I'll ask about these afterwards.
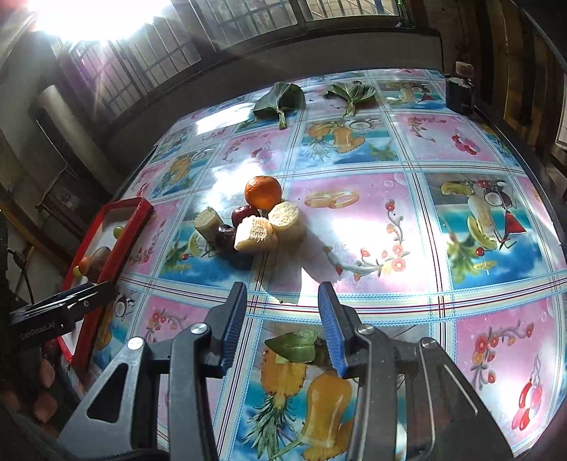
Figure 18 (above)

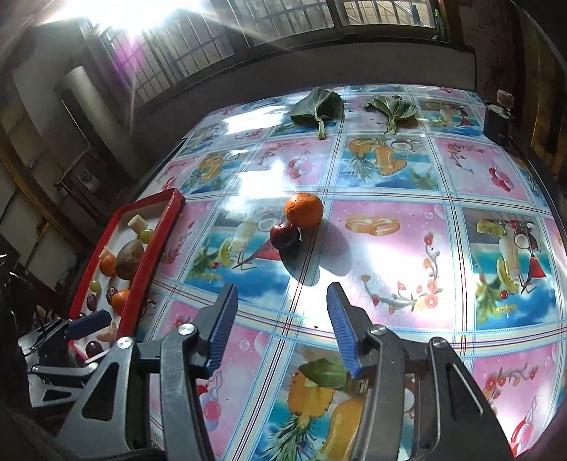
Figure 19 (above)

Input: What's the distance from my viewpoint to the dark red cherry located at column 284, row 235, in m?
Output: It's about 0.198 metres away.
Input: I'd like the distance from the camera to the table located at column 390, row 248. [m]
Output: It's 0.176 metres away.
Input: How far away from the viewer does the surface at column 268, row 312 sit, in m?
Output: It's 0.178 metres away.
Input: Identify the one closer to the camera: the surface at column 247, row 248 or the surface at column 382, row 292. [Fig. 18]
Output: The surface at column 382, row 292 sits closer.
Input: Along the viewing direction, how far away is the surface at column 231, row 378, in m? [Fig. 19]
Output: I'd estimate 0.148 metres.
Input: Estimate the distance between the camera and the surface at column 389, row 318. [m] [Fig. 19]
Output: About 0.142 metres from the camera.
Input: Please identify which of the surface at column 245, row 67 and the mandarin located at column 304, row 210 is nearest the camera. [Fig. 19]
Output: The mandarin located at column 304, row 210 is the nearer one.
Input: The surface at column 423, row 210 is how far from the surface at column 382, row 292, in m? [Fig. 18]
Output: Estimated: 0.088 metres.
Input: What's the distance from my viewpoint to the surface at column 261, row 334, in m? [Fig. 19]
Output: 0.167 metres, roughly.
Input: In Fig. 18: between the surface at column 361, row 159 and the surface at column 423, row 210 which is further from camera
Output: It would be the surface at column 361, row 159.
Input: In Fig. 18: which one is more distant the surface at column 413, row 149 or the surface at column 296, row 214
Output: The surface at column 413, row 149 is the more distant one.
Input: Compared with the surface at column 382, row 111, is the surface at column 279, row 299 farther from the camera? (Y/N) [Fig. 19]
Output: N
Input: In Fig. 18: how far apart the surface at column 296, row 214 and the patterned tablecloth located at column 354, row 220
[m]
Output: Straight line: 0.054 metres.
